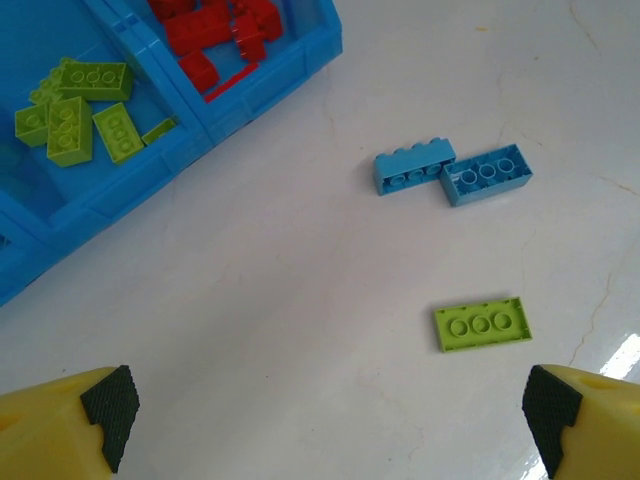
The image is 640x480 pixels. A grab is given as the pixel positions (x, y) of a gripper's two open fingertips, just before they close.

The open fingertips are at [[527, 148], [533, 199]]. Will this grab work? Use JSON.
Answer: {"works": false, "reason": "slips"}

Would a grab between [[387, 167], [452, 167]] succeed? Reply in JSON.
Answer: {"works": false, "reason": "too_narrow"}

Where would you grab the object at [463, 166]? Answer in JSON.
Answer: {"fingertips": [[419, 140], [419, 196]]}

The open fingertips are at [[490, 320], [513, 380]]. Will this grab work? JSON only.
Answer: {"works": false, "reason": "finger_hits_object"}

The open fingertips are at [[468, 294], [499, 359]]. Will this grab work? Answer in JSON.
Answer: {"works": true}

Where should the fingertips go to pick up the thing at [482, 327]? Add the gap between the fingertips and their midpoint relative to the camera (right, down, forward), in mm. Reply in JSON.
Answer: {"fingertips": [[469, 291], [488, 363]], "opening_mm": 53, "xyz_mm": [118, 65, 291]}

